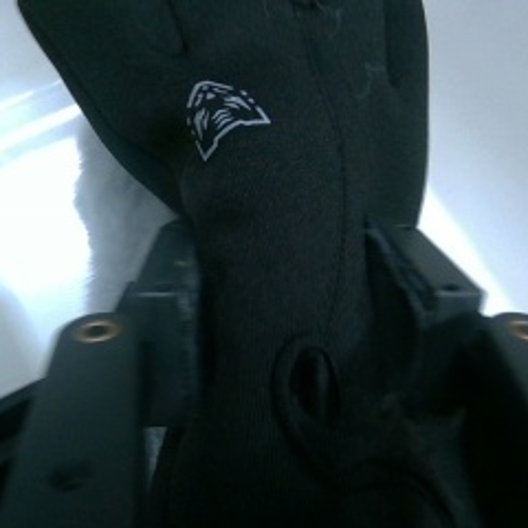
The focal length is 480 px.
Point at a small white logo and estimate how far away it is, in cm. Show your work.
Position in the image: (223, 113)
Edges: (202, 81), (231, 131)
Size in the image = √((231 - 202)² + (131 - 81)²) = 58 px
Real size ≈ 1.3 cm
Depth = focal length × real size / size in the image = 480 × 1.3 / 58 = 10.8 cm
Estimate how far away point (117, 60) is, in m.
0.11
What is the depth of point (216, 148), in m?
0.10
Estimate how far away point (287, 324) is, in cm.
8.9
